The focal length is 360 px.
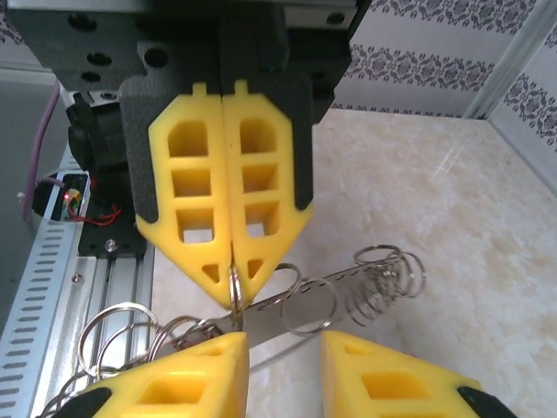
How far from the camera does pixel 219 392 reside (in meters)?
0.063

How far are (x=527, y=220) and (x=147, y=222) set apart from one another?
67.3 cm

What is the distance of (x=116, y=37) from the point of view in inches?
3.91

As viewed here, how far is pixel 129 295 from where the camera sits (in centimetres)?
38.1

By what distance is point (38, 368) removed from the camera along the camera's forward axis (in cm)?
32.0

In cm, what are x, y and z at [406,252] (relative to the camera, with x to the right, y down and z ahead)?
(17.6, 6.0, 49.3)

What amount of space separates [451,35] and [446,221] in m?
0.416

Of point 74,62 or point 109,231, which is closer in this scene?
point 74,62

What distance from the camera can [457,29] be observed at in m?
0.716

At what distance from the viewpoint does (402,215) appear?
54.7 centimetres

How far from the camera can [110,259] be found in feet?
1.335

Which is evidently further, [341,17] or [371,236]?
[371,236]

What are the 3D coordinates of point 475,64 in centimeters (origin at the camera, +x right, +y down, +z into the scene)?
(43.4, -31.8, 78.4)

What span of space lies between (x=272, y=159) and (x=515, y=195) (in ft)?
2.246

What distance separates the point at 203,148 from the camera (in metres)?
0.107

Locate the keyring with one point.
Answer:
[306, 305]

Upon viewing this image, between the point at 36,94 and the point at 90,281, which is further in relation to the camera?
the point at 36,94

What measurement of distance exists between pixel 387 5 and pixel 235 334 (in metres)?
0.732
